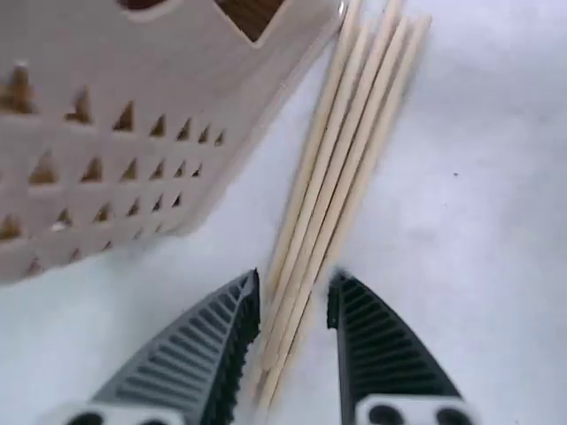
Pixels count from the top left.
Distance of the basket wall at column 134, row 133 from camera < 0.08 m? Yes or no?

no

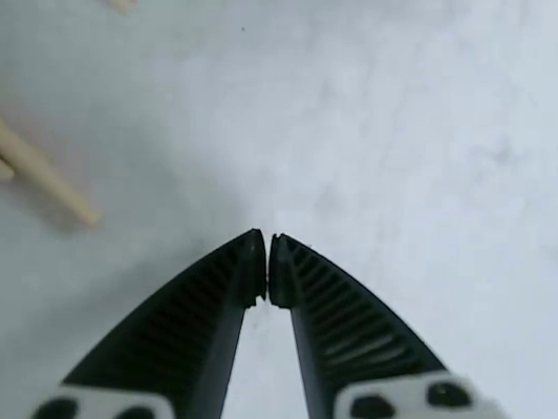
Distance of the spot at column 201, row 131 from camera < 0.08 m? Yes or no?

no

